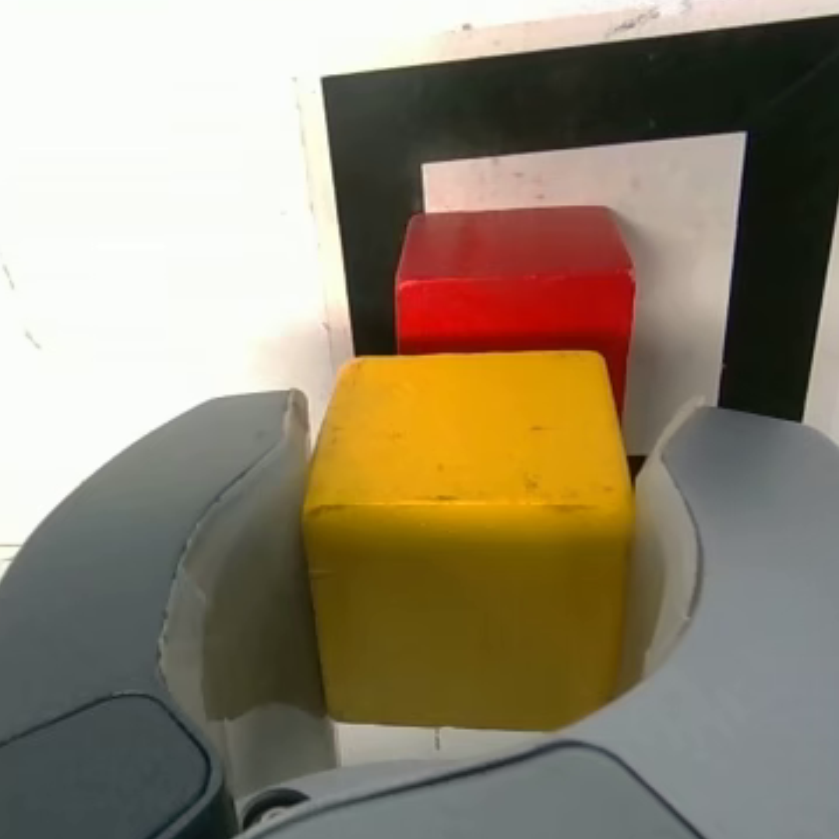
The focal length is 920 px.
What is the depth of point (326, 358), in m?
0.21
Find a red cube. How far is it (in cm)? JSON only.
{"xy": [491, 281], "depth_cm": 15.1}
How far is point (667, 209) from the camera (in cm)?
18.1
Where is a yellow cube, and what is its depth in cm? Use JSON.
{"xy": [470, 503], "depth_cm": 10.9}
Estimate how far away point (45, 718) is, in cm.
7.4
